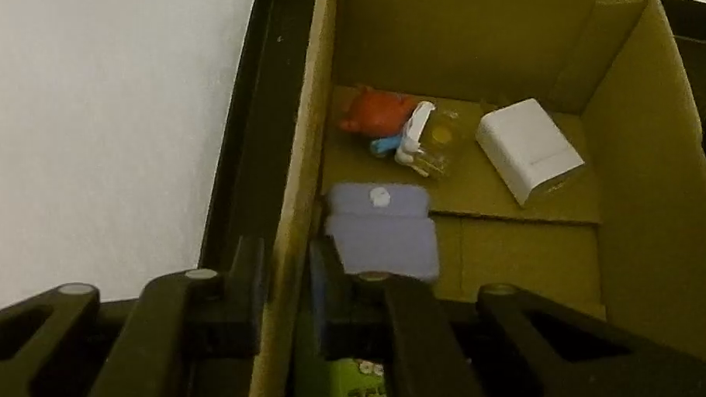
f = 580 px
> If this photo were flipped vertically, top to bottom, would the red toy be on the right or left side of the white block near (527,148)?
left
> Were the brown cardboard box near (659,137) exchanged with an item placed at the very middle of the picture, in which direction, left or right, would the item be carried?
right
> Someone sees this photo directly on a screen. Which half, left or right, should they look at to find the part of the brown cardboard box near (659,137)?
right
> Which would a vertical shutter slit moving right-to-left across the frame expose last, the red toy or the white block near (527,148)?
the red toy
